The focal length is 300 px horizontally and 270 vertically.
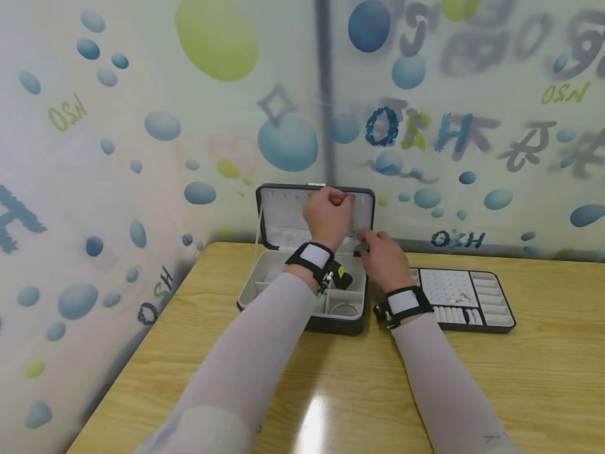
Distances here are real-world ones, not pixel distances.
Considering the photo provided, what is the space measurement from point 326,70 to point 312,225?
286 mm

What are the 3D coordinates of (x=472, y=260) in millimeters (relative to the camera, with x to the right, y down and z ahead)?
(395, 86, 652)

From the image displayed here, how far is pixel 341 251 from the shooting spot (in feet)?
2.112

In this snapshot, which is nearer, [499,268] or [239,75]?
[239,75]

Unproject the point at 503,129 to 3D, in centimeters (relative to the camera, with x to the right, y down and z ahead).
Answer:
(36.8, -19.9, 50.7)

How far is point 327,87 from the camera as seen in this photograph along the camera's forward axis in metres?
0.509

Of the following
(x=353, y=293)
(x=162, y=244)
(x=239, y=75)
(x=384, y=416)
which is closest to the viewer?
(x=384, y=416)

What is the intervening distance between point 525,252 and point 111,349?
89.5cm

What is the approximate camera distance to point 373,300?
24.37 inches

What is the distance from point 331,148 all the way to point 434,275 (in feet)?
1.212

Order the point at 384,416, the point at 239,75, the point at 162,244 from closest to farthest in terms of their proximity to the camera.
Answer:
the point at 384,416, the point at 239,75, the point at 162,244

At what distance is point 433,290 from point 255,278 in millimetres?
372

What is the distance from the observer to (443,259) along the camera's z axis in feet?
2.192

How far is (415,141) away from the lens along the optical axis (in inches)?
22.27

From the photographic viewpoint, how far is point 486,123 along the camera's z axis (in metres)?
0.503

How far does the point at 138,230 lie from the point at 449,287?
62.1 centimetres

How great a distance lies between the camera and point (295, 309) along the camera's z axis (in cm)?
42.5

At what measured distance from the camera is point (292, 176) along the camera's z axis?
25.50 inches

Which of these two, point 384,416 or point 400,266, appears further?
point 400,266

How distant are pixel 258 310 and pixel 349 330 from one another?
0.232 metres

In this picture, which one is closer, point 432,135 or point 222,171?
point 432,135

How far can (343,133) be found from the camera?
0.568 metres

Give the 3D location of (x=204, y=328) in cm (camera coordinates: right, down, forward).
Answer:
(-18.6, 21.7, 60.4)
